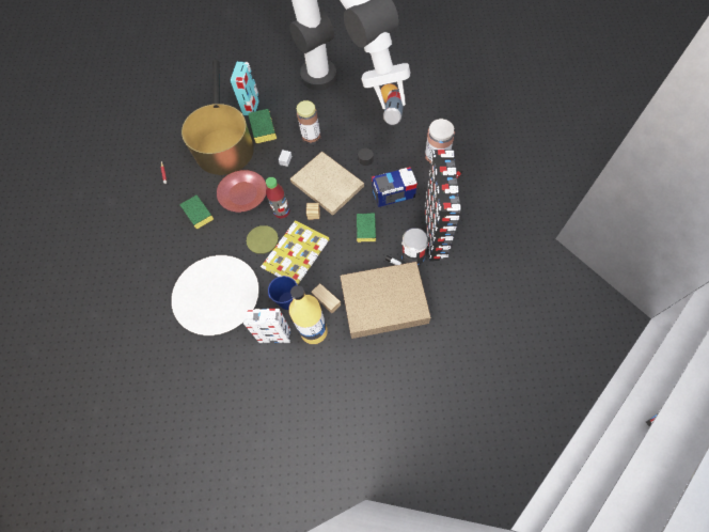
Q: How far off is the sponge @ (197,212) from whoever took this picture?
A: 1.54 m.
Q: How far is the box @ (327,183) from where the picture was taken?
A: 1.58 m.
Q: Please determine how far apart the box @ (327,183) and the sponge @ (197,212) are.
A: 0.41 m.
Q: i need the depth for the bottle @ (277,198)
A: 1.45 m.
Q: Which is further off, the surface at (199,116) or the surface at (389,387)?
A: The surface at (199,116).
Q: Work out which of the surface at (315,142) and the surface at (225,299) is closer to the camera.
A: The surface at (225,299).
